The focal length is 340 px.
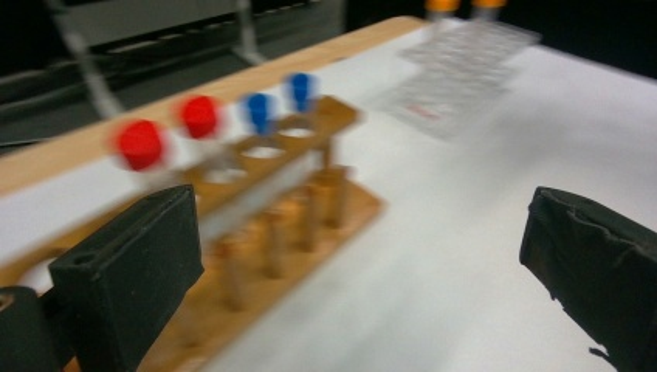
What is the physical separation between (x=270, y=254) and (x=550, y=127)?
1.169 feet

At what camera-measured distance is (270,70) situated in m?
0.502

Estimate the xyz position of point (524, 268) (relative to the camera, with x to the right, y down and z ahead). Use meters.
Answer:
(0.147, 0.062, 0.250)

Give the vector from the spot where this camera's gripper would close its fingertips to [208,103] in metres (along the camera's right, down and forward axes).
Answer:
(-0.066, -0.047, 0.044)

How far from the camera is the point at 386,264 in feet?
0.824

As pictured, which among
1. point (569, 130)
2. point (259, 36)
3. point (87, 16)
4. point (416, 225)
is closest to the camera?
point (416, 225)

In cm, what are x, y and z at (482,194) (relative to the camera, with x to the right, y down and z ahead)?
(14.0, 0.7, 30.5)

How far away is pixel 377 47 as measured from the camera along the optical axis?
52.6 cm

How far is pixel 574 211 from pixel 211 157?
0.493ft

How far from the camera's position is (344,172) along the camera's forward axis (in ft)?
0.715

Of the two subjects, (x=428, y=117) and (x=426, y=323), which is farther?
(x=428, y=117)

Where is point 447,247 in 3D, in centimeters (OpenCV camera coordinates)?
(9.3, 4.7, 26.3)

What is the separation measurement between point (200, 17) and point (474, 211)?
5.685ft

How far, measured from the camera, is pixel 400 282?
240 millimetres

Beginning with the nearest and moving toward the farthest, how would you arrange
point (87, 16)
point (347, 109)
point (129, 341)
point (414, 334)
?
point (129, 341) < point (414, 334) < point (347, 109) < point (87, 16)

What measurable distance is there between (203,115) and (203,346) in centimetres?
13.0

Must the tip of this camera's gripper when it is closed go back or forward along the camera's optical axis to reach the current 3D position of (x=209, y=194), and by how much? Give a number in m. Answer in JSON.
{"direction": "forward", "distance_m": 0.066}

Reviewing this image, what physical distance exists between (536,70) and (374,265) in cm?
42.1

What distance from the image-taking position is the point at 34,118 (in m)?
1.403

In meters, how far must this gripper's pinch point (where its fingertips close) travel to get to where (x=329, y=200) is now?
0.160

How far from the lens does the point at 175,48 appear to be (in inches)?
74.35

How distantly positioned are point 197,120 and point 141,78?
5.919 feet

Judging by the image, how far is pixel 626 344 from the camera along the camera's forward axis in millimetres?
62

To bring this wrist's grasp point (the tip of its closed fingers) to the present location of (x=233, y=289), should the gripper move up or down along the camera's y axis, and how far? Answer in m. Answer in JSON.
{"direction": "down", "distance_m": 0.052}

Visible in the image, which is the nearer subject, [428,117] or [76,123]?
[428,117]

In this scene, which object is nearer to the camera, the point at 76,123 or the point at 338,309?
the point at 338,309

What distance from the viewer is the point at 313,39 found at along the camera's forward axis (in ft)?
6.691
